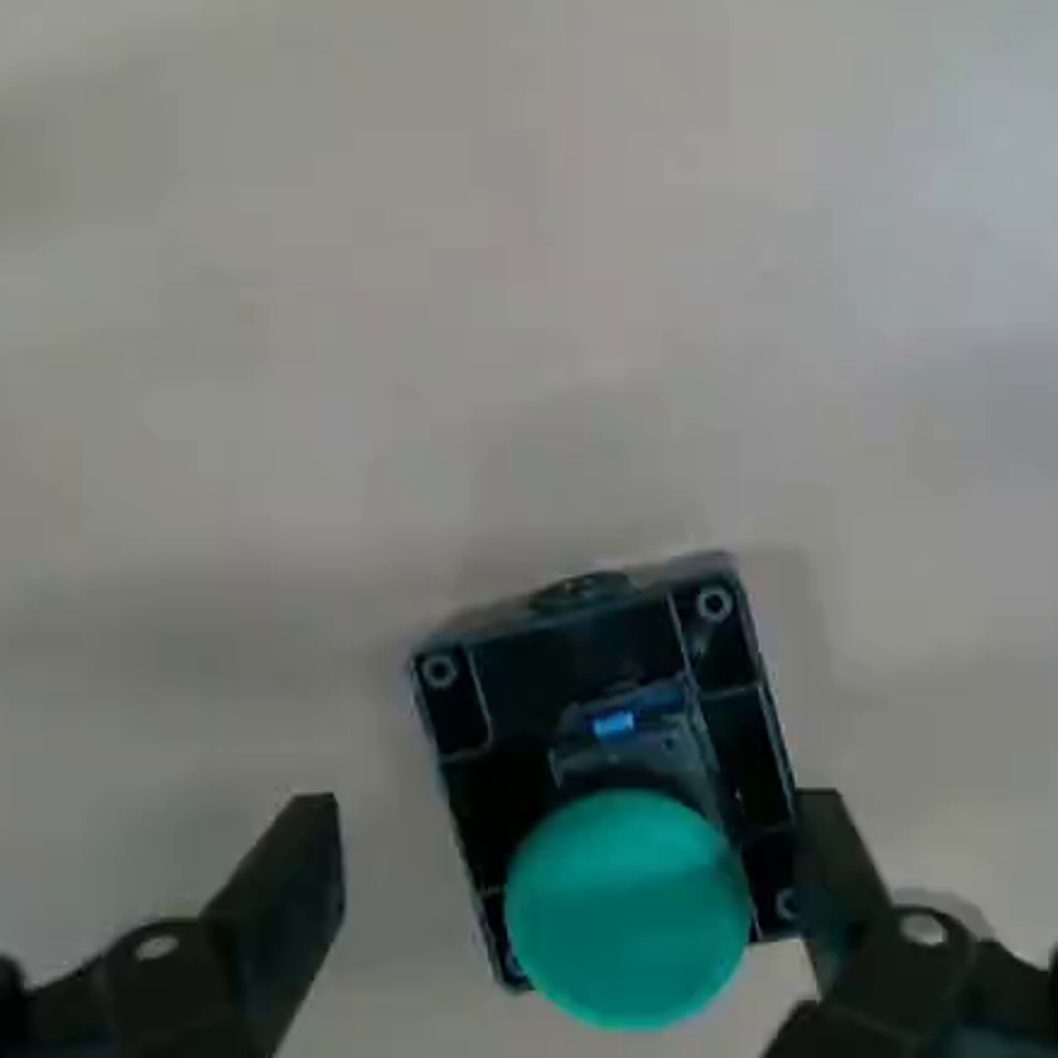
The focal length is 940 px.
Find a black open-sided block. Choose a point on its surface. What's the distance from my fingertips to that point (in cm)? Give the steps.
Where the fingertips would meet: pixel (575, 810), depth: about 15.6 cm
Black open-sided block: pixel (530, 682), depth: about 19.7 cm
Ahead = object depth - fingertip depth = 19.7 - 15.6 = 4.1 cm
Right of the fingertips: about -1.2 cm
Down from the fingertips: about -1.3 cm
Straight-line distance = sqrt(ahead^2 + right^2 + down^2) = sqrt(4.1^2 + (-1.2)^2 + (-1.3)^2) = 4.5 cm
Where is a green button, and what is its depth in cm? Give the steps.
Location: (626, 894)
Edges: (506, 909), (750, 909)
Apparent size = 750 - 506 = 244 px
Physical size: about 4.2 cm
Distance from the camera = focal length * physical size / apparent size = 940 * 4.2 / 244 = 16.2 cm
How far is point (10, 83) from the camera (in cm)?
22.9
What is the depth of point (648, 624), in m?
0.19
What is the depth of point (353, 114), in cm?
22.2
